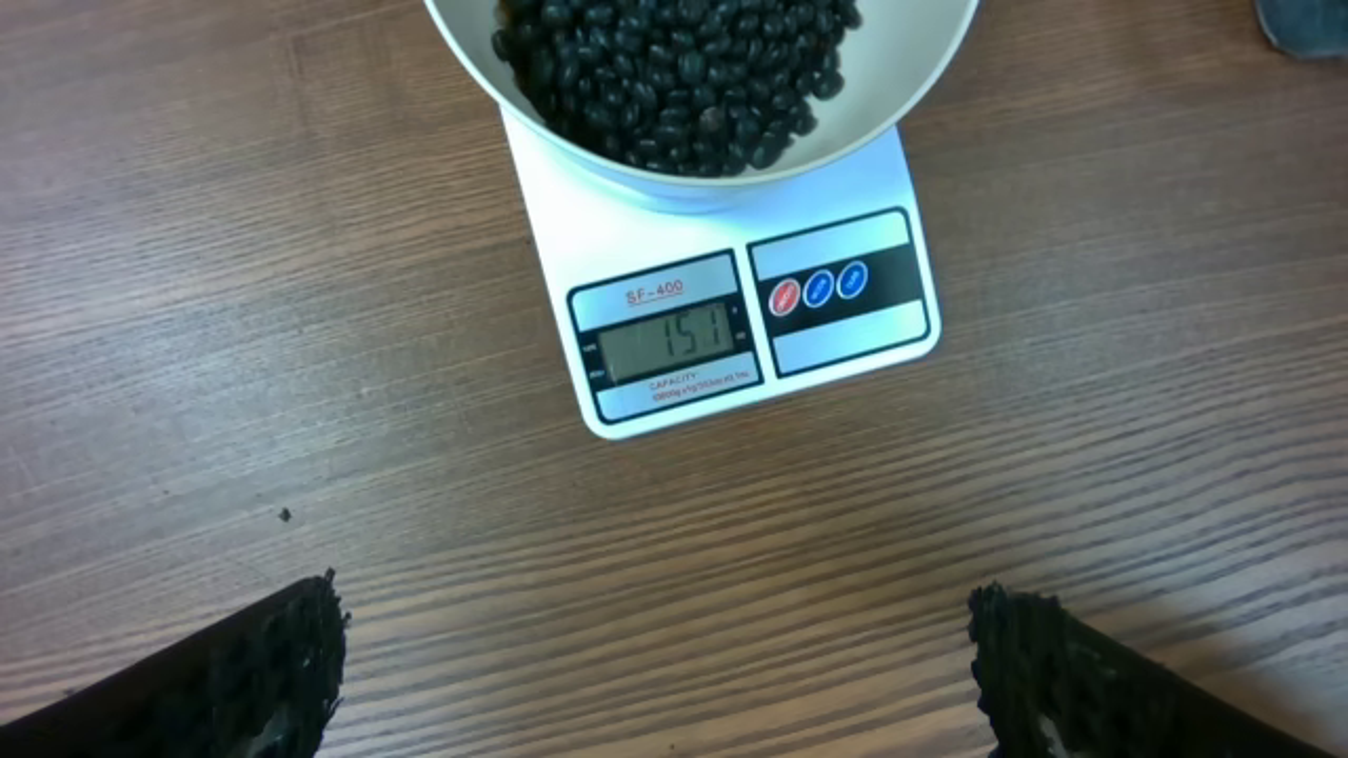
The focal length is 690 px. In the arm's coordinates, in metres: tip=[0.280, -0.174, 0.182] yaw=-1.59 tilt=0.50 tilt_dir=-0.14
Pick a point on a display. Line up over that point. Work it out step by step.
Display: pixel (662, 344)
Spot straight below the gripper: (644, 478)
Gap right in the image ≈ 0.007 m
Gap up in the image ≈ 0.054 m
Image right, in the arm's axes = (cos(yaw), sin(yaw)) = (cos(-1.59), sin(-1.59)) = (-0.019, -1.000)
Image up, in the arm's axes = (-sin(yaw), cos(yaw)) = (1.000, -0.019)
Move = gap right * image right + gap up * image up = 0.007 * (-0.019, -1.000) + 0.054 * (1.000, -0.019) = (0.054, -0.008) m
Goal = tip + move = (0.280, -0.174) + (0.054, -0.008) = (0.334, -0.182) m
Distance to move = sqrt(0.054^2 + (-0.008)^2) = 0.055 m
Lined up before the move (within 0.02 m)? 0.055 >= 0.02, so no
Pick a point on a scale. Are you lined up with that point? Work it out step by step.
Scale: pixel (727, 306)
Spot straight below the gripper: (644, 478)
Gap right in the image ≈ 0.033 m
Gap up in the image ≈ 0.070 m
Image right, in the arm's axes = (cos(yaw), sin(yaw)) = (cos(-1.59), sin(-1.59)) = (-0.019, -1.000)
Image up, in the arm's axes = (-sin(yaw), cos(yaw)) = (1.000, -0.019)
Move = gap right * image right + gap up * image up = 0.033 * (-0.019, -1.000) + 0.070 * (1.000, -0.019) = (0.069, -0.034) m
Goal = tip + move = (0.280, -0.174) + (0.069, -0.034) = (0.349, -0.208) m
Distance to move = sqrt(0.069^2 + (-0.034)^2) = 0.077 m
Lined up (within 0.02 m)? 0.077 >= 0.02, so no
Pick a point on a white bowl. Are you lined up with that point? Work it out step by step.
White bowl: pixel (896, 53)
Spot straight below the gripper: (644, 478)
Gap right in the image ≈ 0.078 m
Gap up in the image ≈ 0.145 m
Image right, in the arm's axes = (cos(yaw), sin(yaw)) = (cos(-1.59), sin(-1.59)) = (-0.019, -1.000)
Image up, in the arm's axes = (-sin(yaw), cos(yaw)) = (1.000, -0.019)
Move = gap right * image right + gap up * image up = 0.078 * (-0.019, -1.000) + 0.145 * (1.000, -0.019) = (0.144, -0.081) m
Goal = tip + move = (0.280, -0.174) + (0.144, -0.081) = (0.424, -0.255) m
Distance to move = sqrt(0.144^2 + (-0.081)^2) = 0.165 m
Lined up (within 0.02 m)? 0.165 >= 0.02, so no
